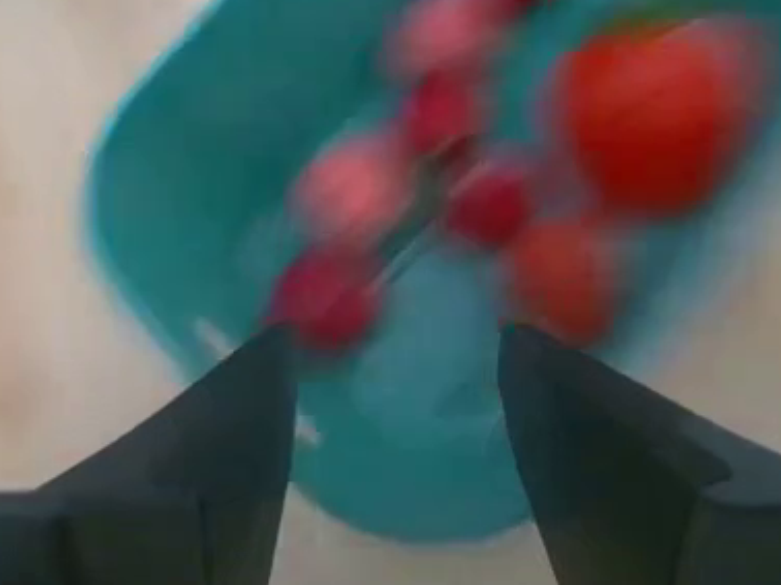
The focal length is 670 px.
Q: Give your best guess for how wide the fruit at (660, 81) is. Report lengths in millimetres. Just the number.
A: 41
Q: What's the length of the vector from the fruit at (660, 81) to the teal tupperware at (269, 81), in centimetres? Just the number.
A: 8.7
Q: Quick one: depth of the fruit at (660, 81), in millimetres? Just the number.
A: 140
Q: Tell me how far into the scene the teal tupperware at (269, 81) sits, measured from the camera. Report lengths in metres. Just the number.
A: 0.159
